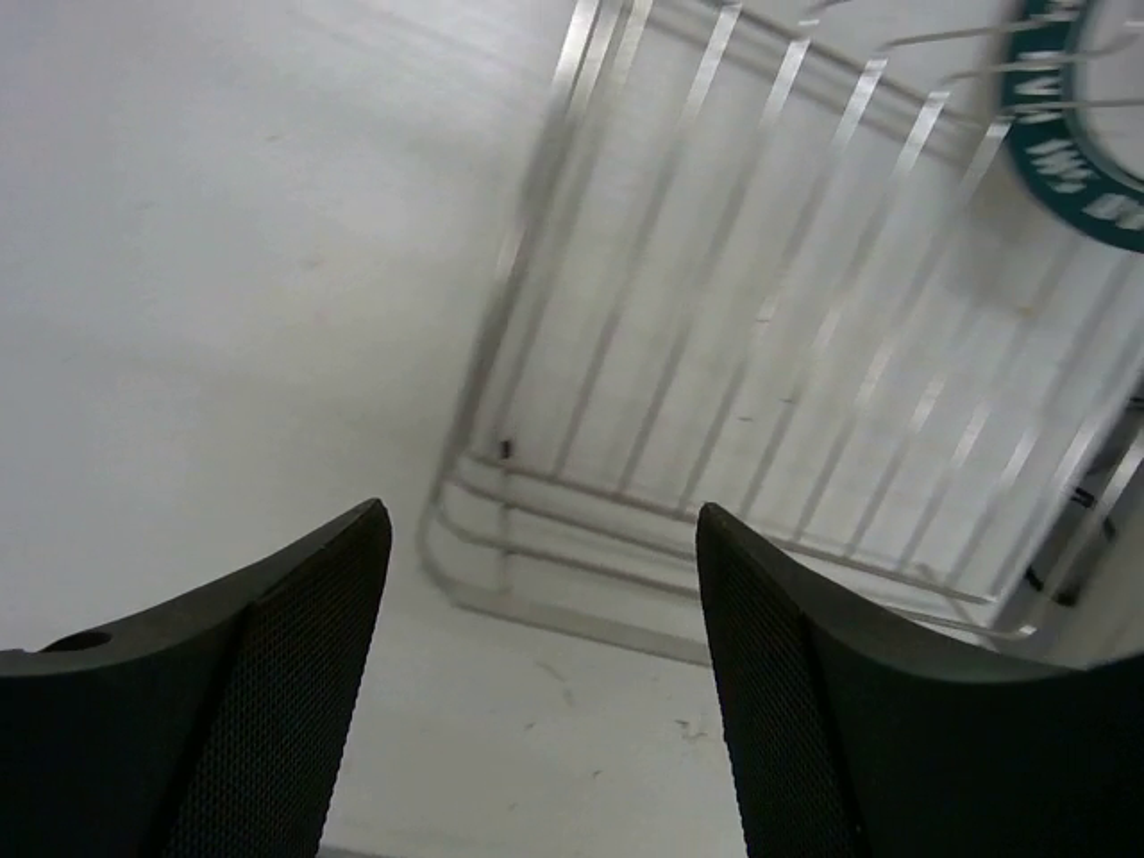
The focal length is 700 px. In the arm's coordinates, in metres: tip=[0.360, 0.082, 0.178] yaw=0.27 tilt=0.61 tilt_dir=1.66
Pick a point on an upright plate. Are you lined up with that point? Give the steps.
Upright plate: at (1082, 127)
Going straight down, the gripper lands at: (510, 368)
Gap right in the picture ≈ 0.213 m
Gap up in the picture ≈ 0.100 m
Picture right, in the arm's axes = (cos(yaw), sin(yaw)) = (cos(0.27), sin(0.27)) = (0.964, 0.267)
Picture up, in the arm's axes = (-sin(yaw), cos(yaw)) = (-0.267, 0.964)
Move = gap right · picture right + gap up · picture up = 0.213 · (0.964, 0.267) + 0.100 · (-0.267, 0.964) = (0.179, 0.153) m
Goal = tip + move = (0.360, 0.082) + (0.179, 0.153) = (0.539, 0.235) m
Distance to move = √(0.179² + 0.153²) = 0.235 m
Lined up (within 0.02 m)? 0.235 ≥ 0.02, so no
